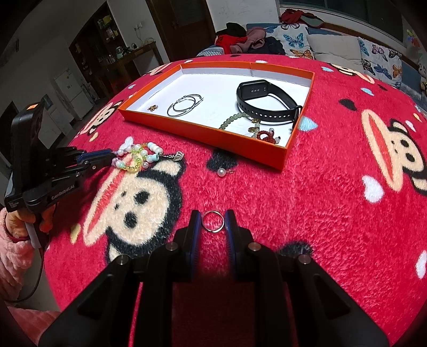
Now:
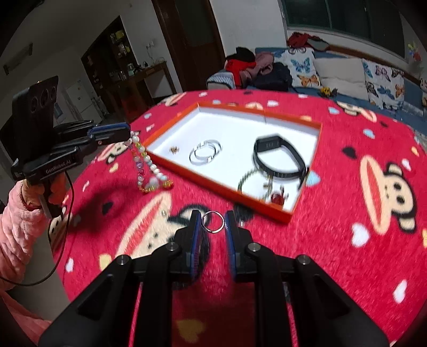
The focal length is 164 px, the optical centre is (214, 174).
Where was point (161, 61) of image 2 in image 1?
[150, 41]
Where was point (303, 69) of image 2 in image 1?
[296, 44]
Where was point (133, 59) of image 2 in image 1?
[121, 42]
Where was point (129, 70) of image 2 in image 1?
[118, 53]
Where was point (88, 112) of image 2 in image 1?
[78, 100]
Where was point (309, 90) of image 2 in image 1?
hidden
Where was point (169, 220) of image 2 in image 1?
[139, 175]
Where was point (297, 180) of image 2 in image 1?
[290, 124]
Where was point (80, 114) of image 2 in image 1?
[70, 103]
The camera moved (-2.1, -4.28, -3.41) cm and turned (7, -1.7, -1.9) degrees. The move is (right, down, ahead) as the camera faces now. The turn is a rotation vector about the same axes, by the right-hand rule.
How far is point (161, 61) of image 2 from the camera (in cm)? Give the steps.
Match in image 1: (150, 41)
Lens distortion: too large to triangulate
Depth ≈ 206.1 cm
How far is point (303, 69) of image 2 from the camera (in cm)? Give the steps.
Match in image 1: (296, 44)
Lens distortion: too large to triangulate
Depth ≈ 117.6 cm
